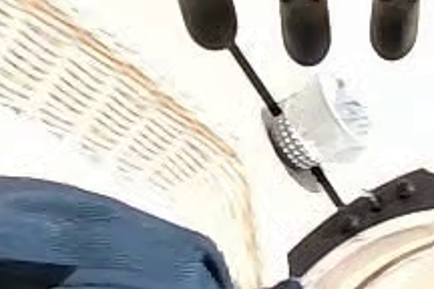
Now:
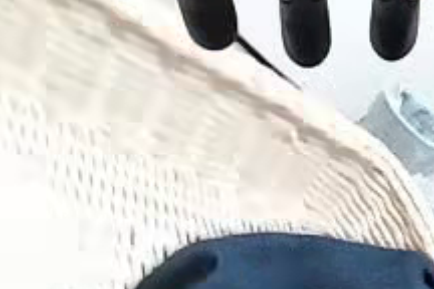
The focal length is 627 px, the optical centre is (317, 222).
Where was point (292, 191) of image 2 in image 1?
[138, 161]
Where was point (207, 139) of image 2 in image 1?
[55, 89]
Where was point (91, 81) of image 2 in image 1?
out of view
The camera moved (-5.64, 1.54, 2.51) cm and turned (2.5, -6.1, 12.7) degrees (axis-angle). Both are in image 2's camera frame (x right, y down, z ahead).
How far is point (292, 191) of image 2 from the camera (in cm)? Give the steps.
Same point in image 1: (138, 161)
Lens distortion: small
Corrected for the turn = (138, 161) rotated by (-2.5, 6.1, -12.7) degrees = (202, 222)
Shift in x = 202 − 292 = -90 px
Pixels from centre = 202 − 317 = -115 px
Depth = (focal length × move right − pixels from centre × move ahead) / shift = (627 × (-5.64) − (-115) × 2.51) / (-90) = (-3536.28 − (-288.65)) / (-90) = -3247.63 / (-90) = 36.1 cm
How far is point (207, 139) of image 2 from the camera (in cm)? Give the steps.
Same point in image 1: (55, 89)
Lens distortion: small
Corrected for the turn = (55, 89) rotated by (-2.5, 6.1, -12.7) degrees = (113, 172)
Shift in x = 113 − 207 = -94 px
Pixels from centre = 113 − 317 = -204 px
Depth = (focal length × move right − pixels from centre × move ahead) / shift = (627 × (-5.64) − (-204) × 2.51) / (-94) = (-3536.28 − (-512.04)) / (-94) = -3024.24 / (-94) = 32.2 cm
